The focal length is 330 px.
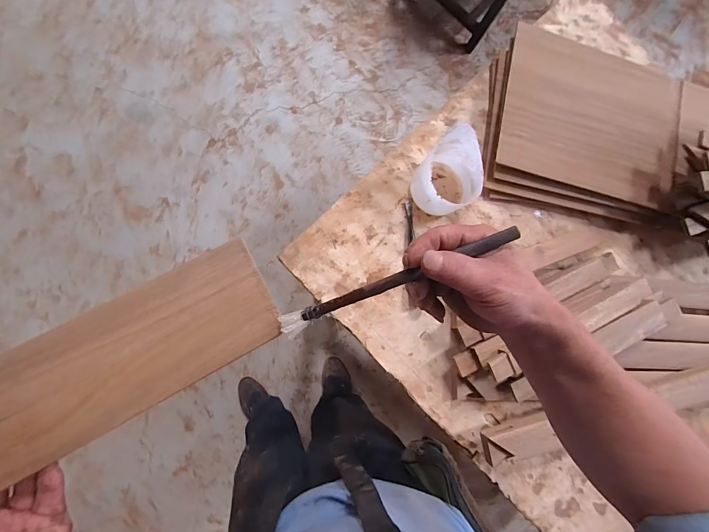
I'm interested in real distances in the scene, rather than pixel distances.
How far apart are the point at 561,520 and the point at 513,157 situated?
60.3cm

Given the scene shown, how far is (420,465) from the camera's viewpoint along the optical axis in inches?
19.86

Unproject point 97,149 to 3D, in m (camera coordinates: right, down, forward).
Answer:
(-0.918, -0.414, 1.180)

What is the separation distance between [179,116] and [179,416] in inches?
42.53

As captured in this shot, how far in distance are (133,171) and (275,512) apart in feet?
4.104

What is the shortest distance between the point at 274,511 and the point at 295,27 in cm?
157.2

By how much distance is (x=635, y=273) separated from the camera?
61.1 cm

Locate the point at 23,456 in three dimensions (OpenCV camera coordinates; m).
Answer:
(-0.254, 0.146, 0.254)

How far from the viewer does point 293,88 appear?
130.9 cm

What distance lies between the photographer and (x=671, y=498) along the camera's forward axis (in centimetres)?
25.7

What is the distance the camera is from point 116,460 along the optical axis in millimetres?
1072

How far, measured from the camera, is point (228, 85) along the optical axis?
126.6 centimetres

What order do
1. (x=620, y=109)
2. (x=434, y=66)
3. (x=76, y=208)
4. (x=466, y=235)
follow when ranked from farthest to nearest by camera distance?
1. (x=434, y=66)
2. (x=76, y=208)
3. (x=620, y=109)
4. (x=466, y=235)

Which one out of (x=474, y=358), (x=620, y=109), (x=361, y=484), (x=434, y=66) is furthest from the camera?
(x=434, y=66)

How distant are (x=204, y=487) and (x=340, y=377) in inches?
22.71

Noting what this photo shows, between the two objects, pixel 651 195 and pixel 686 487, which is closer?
pixel 686 487

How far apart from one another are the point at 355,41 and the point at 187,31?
651 millimetres

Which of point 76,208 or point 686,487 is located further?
point 76,208

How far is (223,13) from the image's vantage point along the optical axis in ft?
4.275

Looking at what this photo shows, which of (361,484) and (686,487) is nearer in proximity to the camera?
(686,487)

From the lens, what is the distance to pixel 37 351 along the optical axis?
10.71 inches

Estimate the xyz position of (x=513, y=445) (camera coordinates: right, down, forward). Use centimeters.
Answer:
(24.3, 27.4, 50.5)

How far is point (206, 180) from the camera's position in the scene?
1.229 metres
